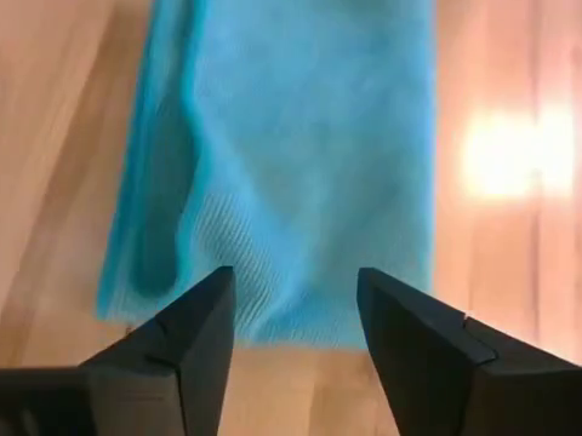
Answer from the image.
Query: For this image, determine the depth of the surface at (374, 290). [centimetres] Tell me briefly.
Result: Close to 9.5 centimeters.
Query: For this image, determine the depth of the surface at (15, 366). [centimetres] Tell me briefly.
Result: Close to 13.9 centimeters.
Query: For this image, determine the depth of the surface at (228, 184). [centimetres] Tell me briefly.
Result: Close to 17.7 centimeters.
Query: For this image, determine the depth of the surface at (40, 132). [centimetres] Tell me briefly.
Result: Close to 15.5 centimeters.
